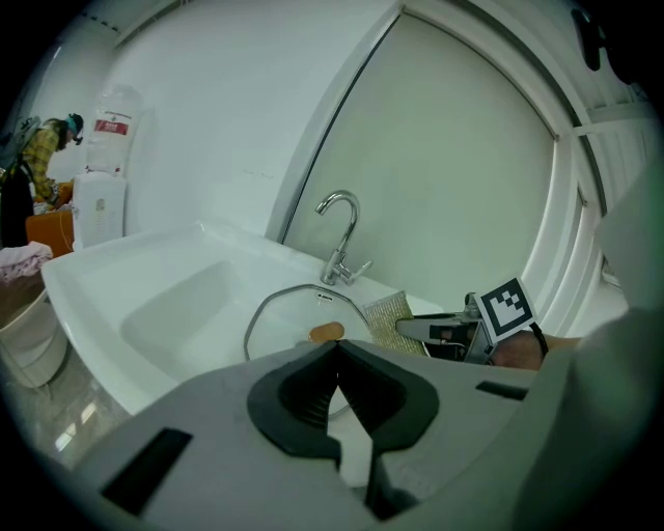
Which is the closer of the two, the point at x=386, y=327 or the point at x=294, y=217?
A) the point at x=294, y=217
B) the point at x=386, y=327

B

Which is the closer of the two, the point at x=272, y=304 or the point at x=467, y=315?
A) the point at x=467, y=315
B) the point at x=272, y=304

A

Which is the closer of the two, the point at x=310, y=302 or the point at x=189, y=271?
A) the point at x=310, y=302
B) the point at x=189, y=271

B

depth from camera for the point at x=436, y=216
A) 37 cm
B) 102 cm
C) 61 cm
D) 170 cm

C

